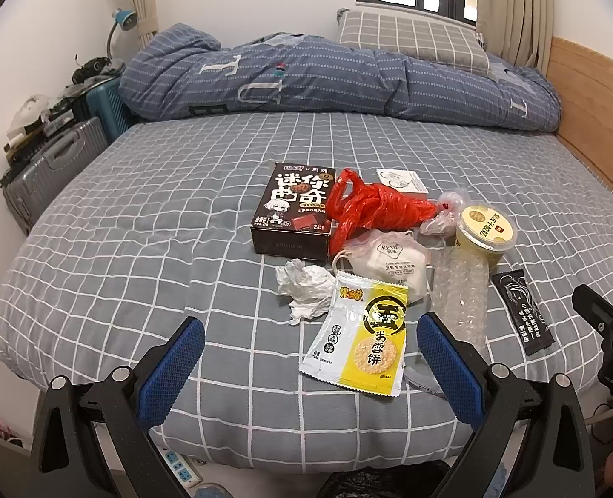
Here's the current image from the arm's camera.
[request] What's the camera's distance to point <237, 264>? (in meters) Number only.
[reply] 0.305
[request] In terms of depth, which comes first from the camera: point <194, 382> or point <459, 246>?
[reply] point <194, 382>
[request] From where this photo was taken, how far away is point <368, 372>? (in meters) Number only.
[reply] 0.204
